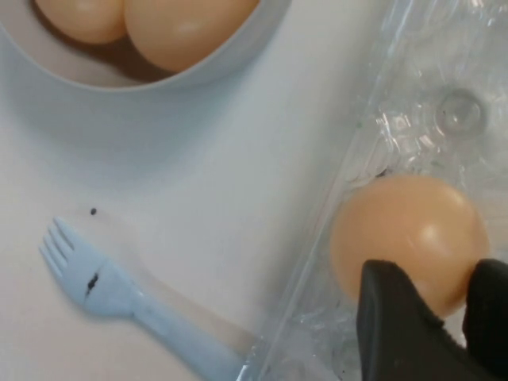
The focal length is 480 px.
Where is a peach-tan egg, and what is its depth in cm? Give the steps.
Pixel: (90, 21)
Edge pixels: (50, 21), (124, 21)
Size in the image = 124 - 50 = 74 px
Physical size ~ 2.8 cm
Depth = focal length * physical size / size in the image = 480 * 2.8 / 74 = 18.2 cm
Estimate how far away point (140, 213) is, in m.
0.214
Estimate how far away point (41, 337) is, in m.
0.235
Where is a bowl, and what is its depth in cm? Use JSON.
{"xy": [113, 67], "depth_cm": 19.3}
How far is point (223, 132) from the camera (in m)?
0.200
